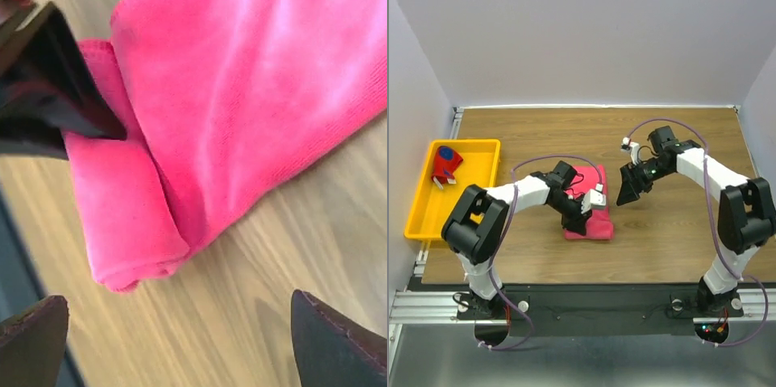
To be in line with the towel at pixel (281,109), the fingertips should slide 5 cm right.
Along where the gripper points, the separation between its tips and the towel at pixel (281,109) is 11 cm.
